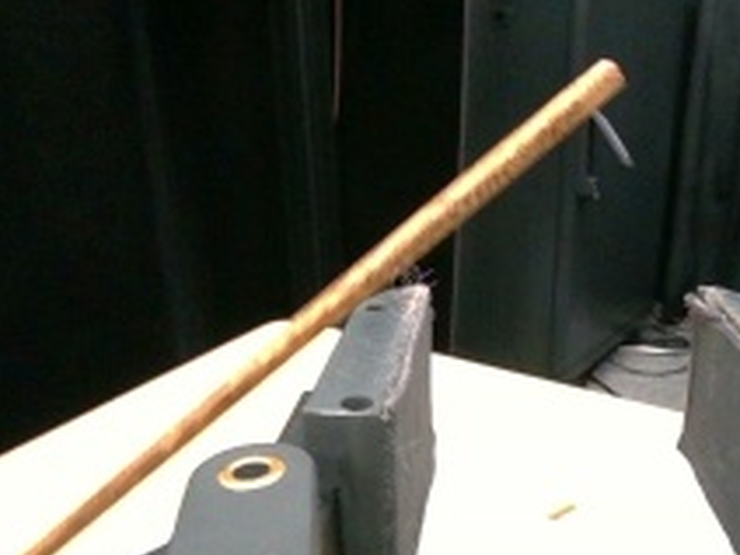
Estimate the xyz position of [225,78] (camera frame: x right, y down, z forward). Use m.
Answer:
(-0.241, -0.343, 1.397)

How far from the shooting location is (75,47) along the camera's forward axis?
1.179 metres

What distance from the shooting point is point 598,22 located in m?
1.442

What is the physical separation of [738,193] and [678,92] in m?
0.313

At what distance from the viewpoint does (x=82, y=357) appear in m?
1.276

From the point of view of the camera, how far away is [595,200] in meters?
1.584

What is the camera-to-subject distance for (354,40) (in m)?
1.457

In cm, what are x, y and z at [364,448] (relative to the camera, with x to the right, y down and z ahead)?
(0.0, 1.7, 7.4)

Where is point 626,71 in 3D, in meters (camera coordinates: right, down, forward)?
(0.554, -0.445, 1.592)

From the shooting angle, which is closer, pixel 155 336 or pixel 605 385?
pixel 155 336

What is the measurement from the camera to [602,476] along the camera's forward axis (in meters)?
0.446

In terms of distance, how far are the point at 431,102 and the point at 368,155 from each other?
18.0cm

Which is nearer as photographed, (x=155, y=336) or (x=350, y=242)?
(x=155, y=336)

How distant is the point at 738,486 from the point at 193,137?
135.2 centimetres

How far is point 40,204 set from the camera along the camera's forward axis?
1.182m

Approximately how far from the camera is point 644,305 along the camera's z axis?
6.560 feet

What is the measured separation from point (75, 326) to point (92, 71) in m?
0.383

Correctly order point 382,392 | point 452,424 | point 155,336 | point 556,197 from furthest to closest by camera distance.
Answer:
point 556,197, point 155,336, point 452,424, point 382,392

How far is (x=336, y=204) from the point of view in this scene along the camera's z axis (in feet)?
5.163

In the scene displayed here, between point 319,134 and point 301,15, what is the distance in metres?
0.212

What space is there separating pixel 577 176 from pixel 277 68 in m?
0.607

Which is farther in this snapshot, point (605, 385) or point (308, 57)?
point (605, 385)

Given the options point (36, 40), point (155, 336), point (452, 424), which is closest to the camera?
point (452, 424)
